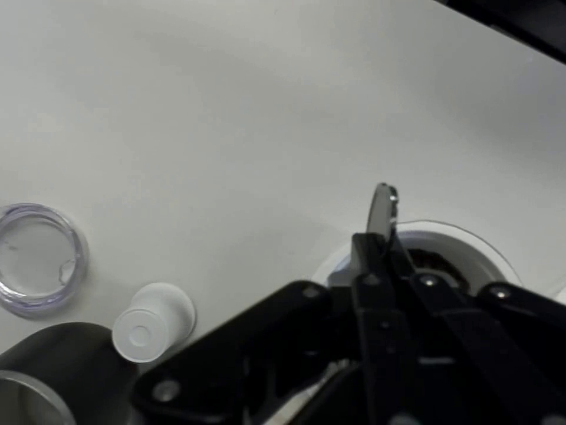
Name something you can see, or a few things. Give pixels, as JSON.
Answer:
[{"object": "bowl", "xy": [466, 237]}]

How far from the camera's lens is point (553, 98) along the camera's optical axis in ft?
1.061

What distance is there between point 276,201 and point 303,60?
0.108m

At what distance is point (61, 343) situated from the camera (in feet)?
0.882

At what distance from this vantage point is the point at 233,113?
12.91 inches

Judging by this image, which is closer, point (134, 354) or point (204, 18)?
point (134, 354)

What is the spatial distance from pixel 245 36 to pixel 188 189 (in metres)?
0.122

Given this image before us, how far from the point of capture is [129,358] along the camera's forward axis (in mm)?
286

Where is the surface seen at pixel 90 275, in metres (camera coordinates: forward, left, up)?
(0.332, 0.146, -0.048)

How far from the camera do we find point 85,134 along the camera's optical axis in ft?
1.084

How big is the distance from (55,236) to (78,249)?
0.79 inches

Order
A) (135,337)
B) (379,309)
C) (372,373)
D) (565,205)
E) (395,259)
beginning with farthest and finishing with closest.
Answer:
1. (565,205)
2. (135,337)
3. (395,259)
4. (379,309)
5. (372,373)

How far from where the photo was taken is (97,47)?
0.329 metres

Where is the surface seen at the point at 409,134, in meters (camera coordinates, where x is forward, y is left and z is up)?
(0.326, -0.096, 0.059)

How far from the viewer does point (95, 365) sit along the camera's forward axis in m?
0.267

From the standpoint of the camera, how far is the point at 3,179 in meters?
0.332

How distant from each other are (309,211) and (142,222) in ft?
0.418

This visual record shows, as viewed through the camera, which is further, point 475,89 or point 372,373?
point 475,89
